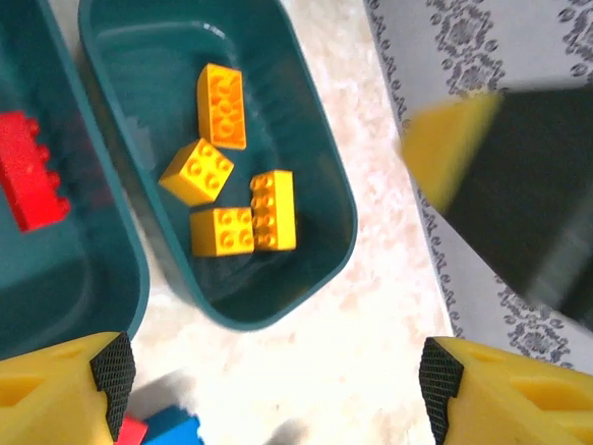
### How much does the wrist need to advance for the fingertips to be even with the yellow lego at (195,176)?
7.2 in

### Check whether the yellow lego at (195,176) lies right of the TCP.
no

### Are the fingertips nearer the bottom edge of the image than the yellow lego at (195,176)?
yes

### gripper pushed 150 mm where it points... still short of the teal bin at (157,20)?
yes

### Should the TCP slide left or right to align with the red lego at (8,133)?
left

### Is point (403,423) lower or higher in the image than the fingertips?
lower

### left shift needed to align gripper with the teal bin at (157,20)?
yes

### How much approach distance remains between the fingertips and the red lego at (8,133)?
5.5 in

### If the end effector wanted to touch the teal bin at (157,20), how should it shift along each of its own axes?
left: 3.6 in / up: 2.6 in / forward: 10.4 in

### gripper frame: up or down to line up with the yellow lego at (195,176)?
down

